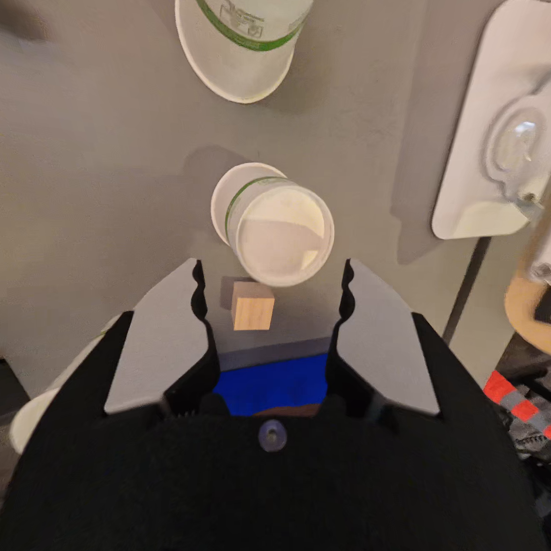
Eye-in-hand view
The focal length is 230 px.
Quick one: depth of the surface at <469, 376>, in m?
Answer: It's 0.066 m away.
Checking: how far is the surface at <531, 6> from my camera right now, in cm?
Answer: The camera is 21.8 cm from the surface at <531, 6>.
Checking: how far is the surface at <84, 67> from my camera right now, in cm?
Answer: The surface at <84, 67> sits about 16.6 cm away.
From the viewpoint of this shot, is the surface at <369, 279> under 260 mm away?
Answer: yes
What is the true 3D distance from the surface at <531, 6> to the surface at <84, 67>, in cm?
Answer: About 39.5 cm, straight-line.
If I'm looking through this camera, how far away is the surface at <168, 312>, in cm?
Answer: Somewhere near 8.6 cm.
